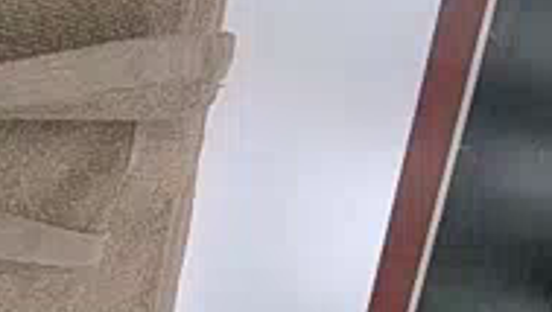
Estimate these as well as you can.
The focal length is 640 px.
From where the picture was taken, the spot at pixel (544,182) is about 4.56 metres away.
Relative to the spot at pixel (267,115), the spot at pixel (550,39) is further back by 3.48 metres.
The spot at pixel (346,126) appears at a camera distance of 0.43 metres.
For the spot at pixel (468,62) versus the spot at pixel (477,179), the deeper object is the spot at pixel (477,179).
The distance separating the spot at pixel (550,39) and the spot at pixel (544,170) is roughly 1.01 metres.
